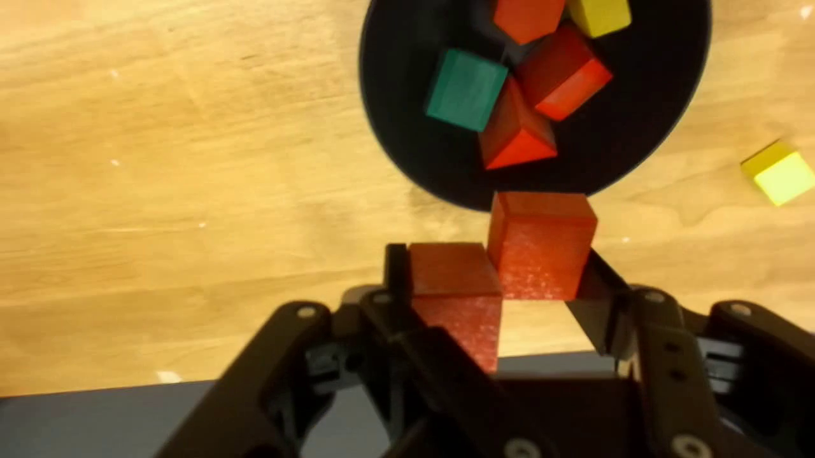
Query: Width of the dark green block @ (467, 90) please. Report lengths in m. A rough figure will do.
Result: 0.04 meters
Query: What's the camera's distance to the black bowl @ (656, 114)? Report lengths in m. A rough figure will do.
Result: 0.26 meters
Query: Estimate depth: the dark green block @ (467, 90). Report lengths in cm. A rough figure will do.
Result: 27 centimeters
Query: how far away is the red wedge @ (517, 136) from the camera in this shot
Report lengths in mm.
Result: 267 millimeters
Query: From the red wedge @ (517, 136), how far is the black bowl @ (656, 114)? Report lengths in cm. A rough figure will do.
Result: 8 centimeters
